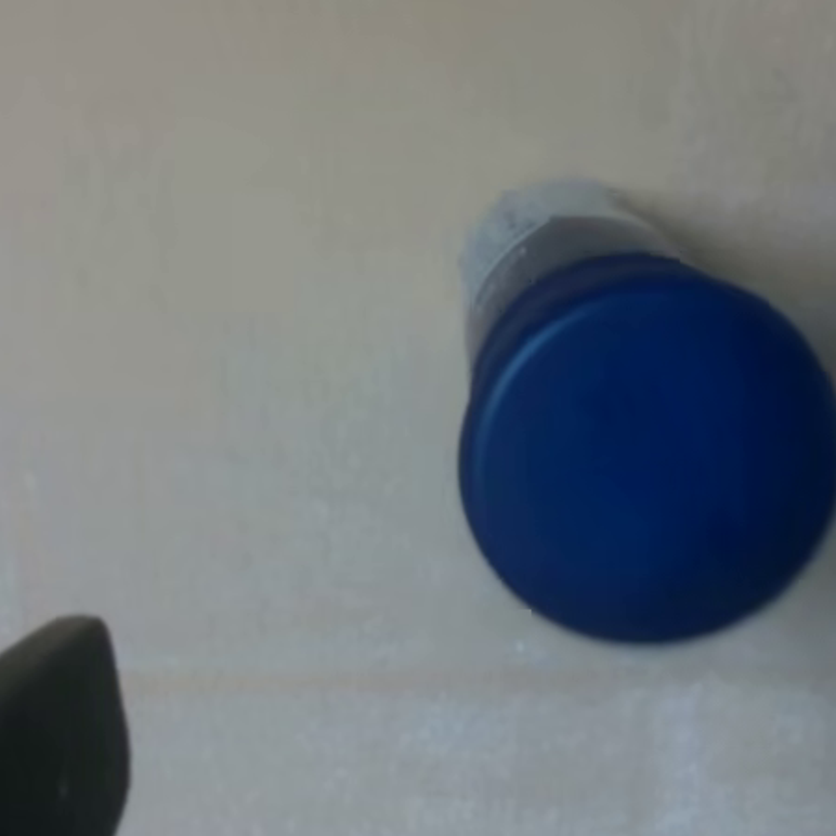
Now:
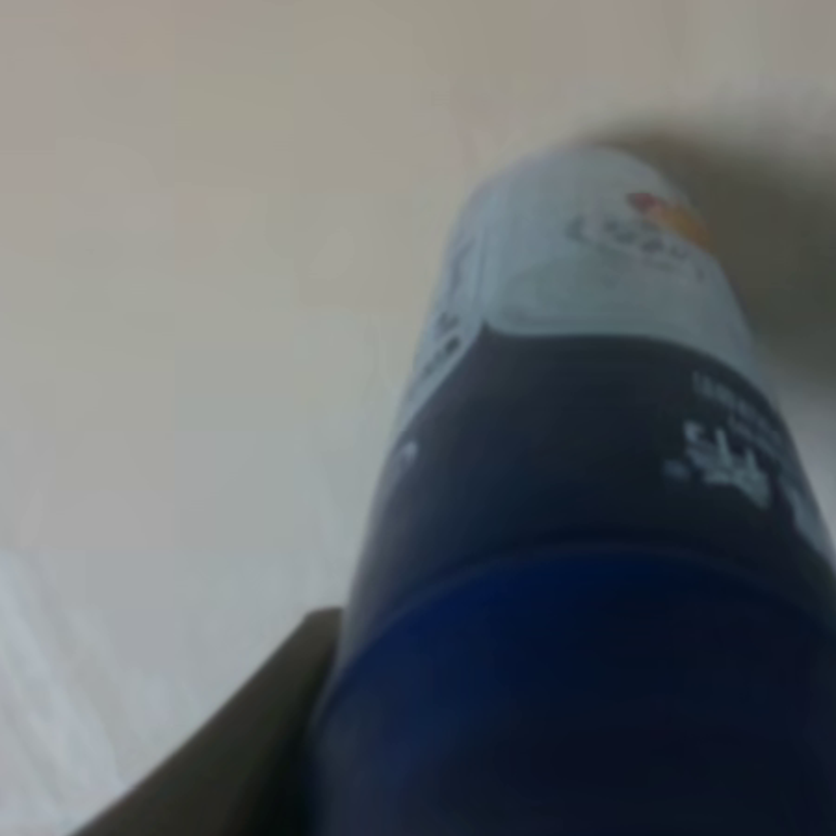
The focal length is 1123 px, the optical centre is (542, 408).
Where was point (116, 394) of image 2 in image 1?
[128, 241]
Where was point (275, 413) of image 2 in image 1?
[270, 288]
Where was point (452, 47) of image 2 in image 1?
[501, 7]
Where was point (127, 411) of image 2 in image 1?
[133, 259]
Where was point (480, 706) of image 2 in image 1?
on the gripper
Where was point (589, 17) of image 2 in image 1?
[616, 10]
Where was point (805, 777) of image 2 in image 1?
on the gripper
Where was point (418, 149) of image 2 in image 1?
[453, 84]
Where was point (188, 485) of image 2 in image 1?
[171, 340]
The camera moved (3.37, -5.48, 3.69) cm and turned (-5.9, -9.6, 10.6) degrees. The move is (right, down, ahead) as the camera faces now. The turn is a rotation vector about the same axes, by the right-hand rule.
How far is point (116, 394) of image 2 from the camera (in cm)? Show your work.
In image 1: (128, 241)
Lens distortion: small
With the camera's turn undone = (128, 241) rotated by (5.9, 9.6, -10.6) degrees = (292, 192)
Shift in y = 192 − 394 = -202 px
Pixels from centre = 192 − 408 = -216 px
Depth = (focal length × move down − pixels from centre × move ahead) / shift = (1123 × (-5.48) − (-216) × 3.69) / (-202) = (-6154.04 − (-797.04)) / (-202) = -5357 / (-202) = 26.5 cm
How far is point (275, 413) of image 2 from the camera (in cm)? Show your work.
In image 1: (270, 288)
Lens distortion: small
With the camera's turn undone = (270, 288) rotated by (5.9, 9.6, -10.6) degrees = (432, 209)
Shift in y = 209 − 413 = -204 px
Pixels from centre = 209 − 408 = -199 px
Depth = (focal length × move down − pixels from centre × move ahead) / shift = (1123 × (-5.48) − (-199) × 3.69) / (-204) = (-6154.04 − (-734.31)) / (-204) = -5419.73 / (-204) = 26.6 cm
